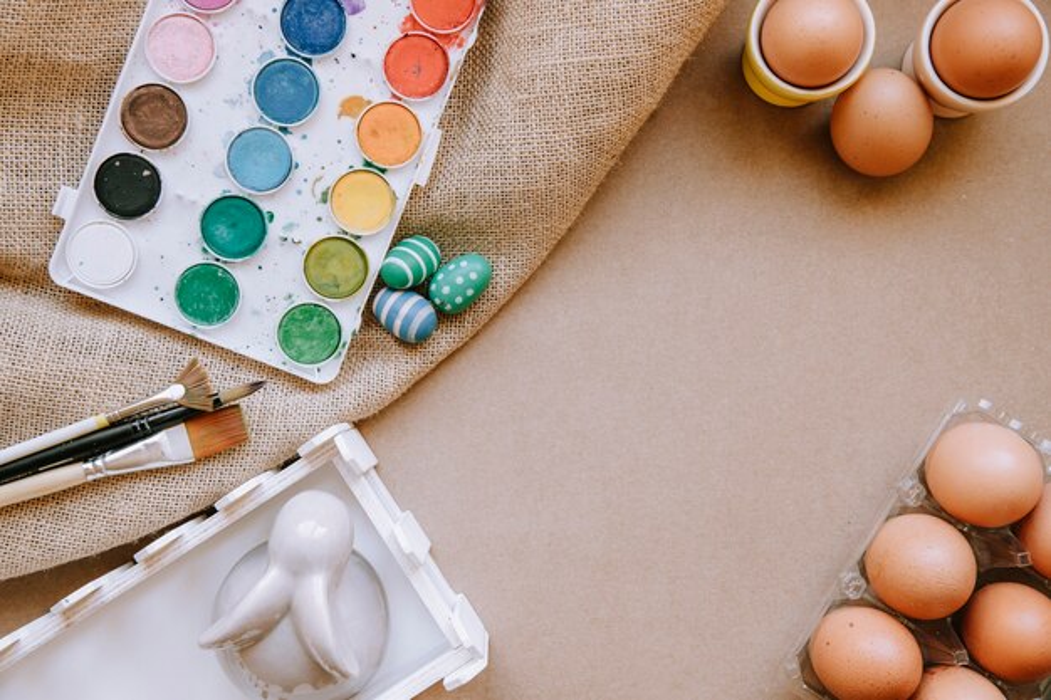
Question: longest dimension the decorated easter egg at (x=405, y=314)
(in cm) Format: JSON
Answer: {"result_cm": 2.7}

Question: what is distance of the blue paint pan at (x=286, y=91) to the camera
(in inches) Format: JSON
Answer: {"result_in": 25.5}

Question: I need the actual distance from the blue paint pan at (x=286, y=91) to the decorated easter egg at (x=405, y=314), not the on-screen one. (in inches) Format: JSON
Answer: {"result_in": 4.1}

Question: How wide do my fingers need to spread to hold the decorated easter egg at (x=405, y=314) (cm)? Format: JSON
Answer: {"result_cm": 1.9}

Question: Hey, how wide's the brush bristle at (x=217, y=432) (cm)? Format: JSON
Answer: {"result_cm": 1.6}

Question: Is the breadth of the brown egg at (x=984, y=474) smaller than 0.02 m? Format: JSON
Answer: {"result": false}

